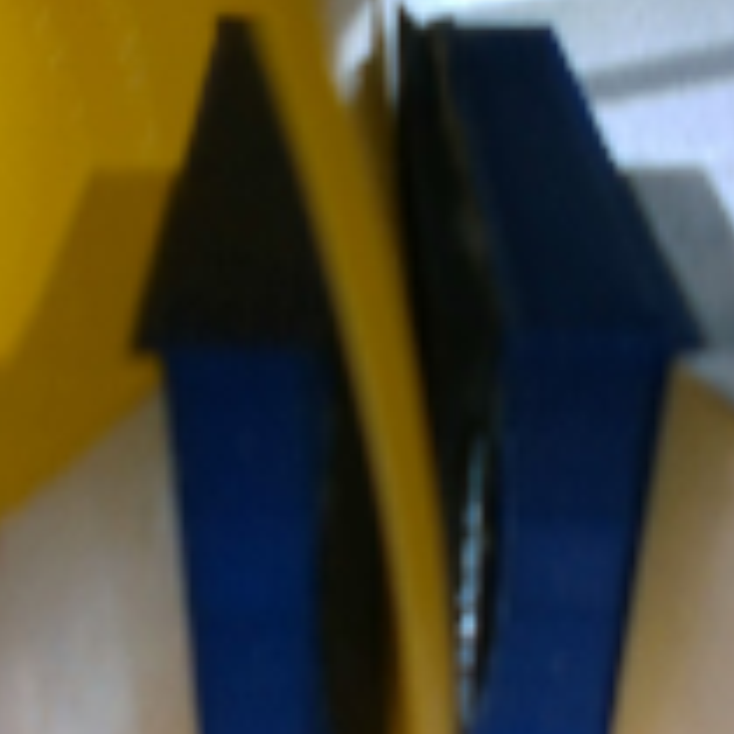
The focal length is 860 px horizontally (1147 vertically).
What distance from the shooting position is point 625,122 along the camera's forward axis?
7.76 inches

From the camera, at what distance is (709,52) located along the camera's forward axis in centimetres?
19.4

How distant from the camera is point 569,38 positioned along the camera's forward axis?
0.19 metres

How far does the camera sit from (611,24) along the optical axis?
0.19 m

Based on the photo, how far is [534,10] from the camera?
0.619ft

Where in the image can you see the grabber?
(394, 408)
